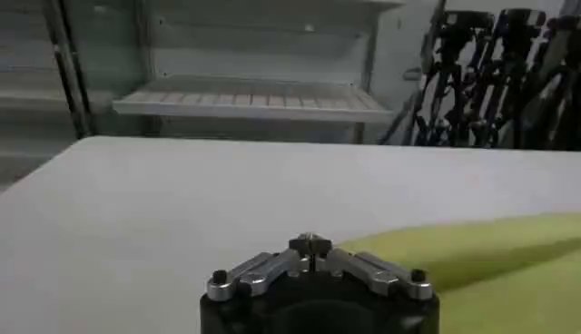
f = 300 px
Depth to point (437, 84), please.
From where the picture was taken, point (437, 84) is about 111.8 cm away.
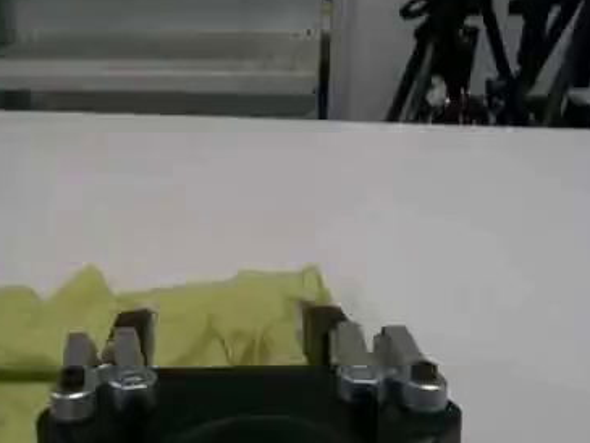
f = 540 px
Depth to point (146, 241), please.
From where the picture was taken, point (146, 241) is about 37.9 cm away.
